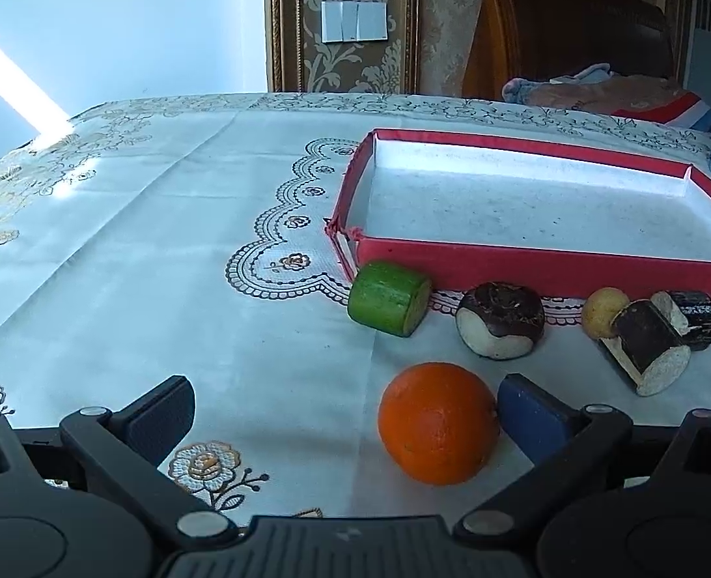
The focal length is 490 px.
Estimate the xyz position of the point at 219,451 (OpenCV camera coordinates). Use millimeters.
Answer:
(-50, 61, 170)

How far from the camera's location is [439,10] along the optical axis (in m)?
1.121

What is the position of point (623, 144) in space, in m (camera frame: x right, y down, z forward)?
(0.338, -0.176, 0.527)

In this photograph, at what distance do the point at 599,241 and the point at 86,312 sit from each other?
333 millimetres

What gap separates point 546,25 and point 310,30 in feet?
2.696

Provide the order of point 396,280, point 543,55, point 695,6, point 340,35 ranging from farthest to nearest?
point 695,6
point 543,55
point 340,35
point 396,280

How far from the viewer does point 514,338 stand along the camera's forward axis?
211mm

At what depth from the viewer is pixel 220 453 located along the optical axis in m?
0.169

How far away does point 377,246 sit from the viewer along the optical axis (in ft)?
0.792

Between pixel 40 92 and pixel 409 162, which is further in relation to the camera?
pixel 40 92

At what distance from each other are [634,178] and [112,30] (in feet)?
2.774

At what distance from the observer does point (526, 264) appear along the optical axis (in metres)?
0.242

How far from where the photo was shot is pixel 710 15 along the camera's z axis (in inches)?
95.09

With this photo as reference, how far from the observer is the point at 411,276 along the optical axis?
0.739 feet

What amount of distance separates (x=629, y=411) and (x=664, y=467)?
0.457 ft

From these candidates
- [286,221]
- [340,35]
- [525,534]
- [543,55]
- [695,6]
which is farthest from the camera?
[695,6]

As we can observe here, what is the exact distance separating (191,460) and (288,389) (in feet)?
0.173

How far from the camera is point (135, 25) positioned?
2.383 ft

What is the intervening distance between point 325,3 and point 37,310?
878 millimetres

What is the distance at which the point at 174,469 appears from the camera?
0.160 metres

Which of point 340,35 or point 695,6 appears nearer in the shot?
point 340,35

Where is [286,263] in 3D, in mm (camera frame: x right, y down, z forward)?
(-40, -15, 285)

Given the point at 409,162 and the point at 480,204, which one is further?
the point at 409,162
